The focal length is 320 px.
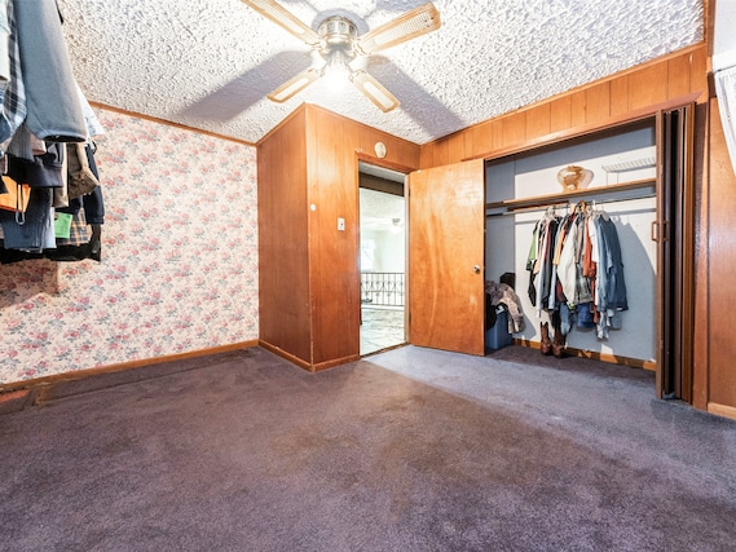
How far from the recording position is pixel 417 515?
1170 millimetres

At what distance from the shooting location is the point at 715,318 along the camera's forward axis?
6.47ft

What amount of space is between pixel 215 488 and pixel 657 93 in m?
3.46

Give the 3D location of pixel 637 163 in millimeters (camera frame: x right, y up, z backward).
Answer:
(2208, 929, -2733)

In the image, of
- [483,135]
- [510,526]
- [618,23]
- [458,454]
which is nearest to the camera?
[510,526]

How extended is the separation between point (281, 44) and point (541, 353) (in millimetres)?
3392

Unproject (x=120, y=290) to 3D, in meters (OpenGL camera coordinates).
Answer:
(-2.16, -0.12, -2.65)

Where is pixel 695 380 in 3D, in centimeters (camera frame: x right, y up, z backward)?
(199, -64, -204)

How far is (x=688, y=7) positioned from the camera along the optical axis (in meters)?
1.76

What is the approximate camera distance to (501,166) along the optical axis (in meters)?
3.61

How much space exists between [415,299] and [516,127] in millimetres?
1866

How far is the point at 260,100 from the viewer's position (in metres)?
2.53

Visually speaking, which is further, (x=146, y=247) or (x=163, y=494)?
(x=146, y=247)

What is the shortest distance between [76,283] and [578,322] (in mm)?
4220

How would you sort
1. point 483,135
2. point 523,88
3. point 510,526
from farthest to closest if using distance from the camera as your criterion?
point 483,135 > point 523,88 > point 510,526

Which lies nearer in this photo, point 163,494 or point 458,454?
point 163,494

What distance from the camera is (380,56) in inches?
80.2

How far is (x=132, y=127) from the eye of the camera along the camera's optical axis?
2.66m

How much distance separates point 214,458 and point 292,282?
163cm

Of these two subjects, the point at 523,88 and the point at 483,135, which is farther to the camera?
the point at 483,135

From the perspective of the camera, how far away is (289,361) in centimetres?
295

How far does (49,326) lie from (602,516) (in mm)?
3549

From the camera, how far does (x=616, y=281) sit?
2.71 m
